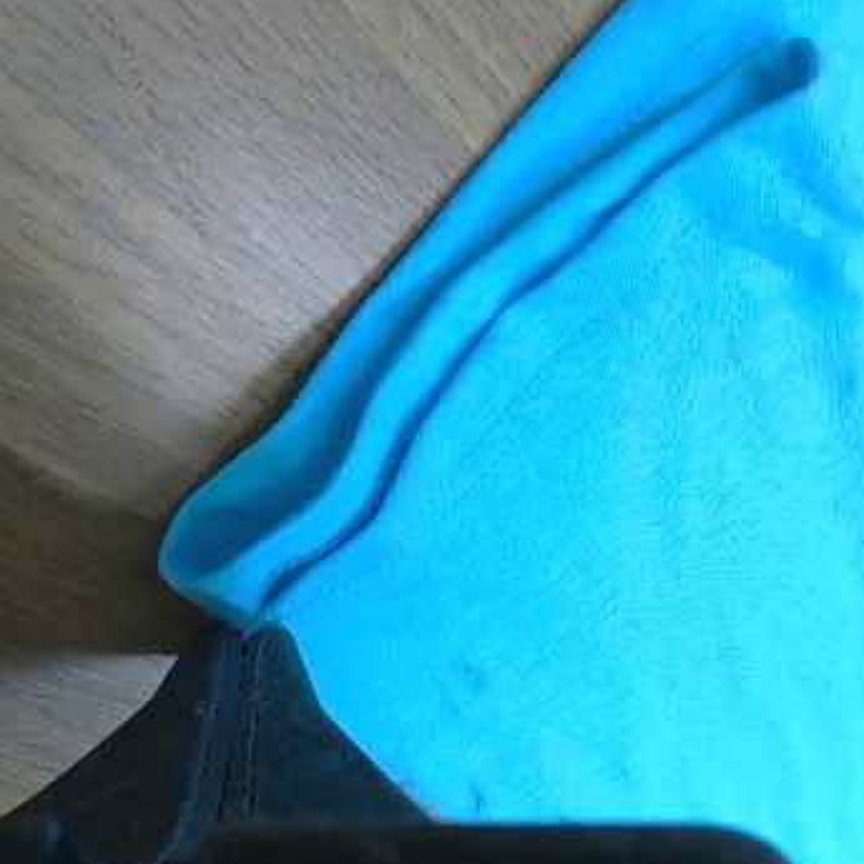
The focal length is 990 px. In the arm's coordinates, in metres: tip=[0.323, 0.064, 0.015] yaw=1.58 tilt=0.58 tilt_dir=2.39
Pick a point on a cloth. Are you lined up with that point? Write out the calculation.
Cloth: pixel (666, 508)
Going straight down, the gripper lands at: (237, 627)
Error right in the image ~ 0.083 m
Error up in the image ~ 0.004 m
Image right, in the arm's axes = (cos(yaw), sin(yaw)) = (cos(1.58), sin(1.58)) = (-0.009, 1.000)
Image up, in the arm's axes = (-sin(yaw), cos(yaw)) = (-1.000, -0.009)
Move = error right * image right + error up * image up = 0.083 * (-0.009, 1.000) + 0.004 * (-1.000, -0.009) = (-0.005, 0.083) m
Target = tip + move = (0.323, 0.064) + (-0.005, 0.083) = (0.318, 0.147) m
Distance to move = sqrt((-0.005)**2 + 0.083**2) = 0.083 m
Lined up (within 0.02 m)? 0.083 >= 0.02, so no
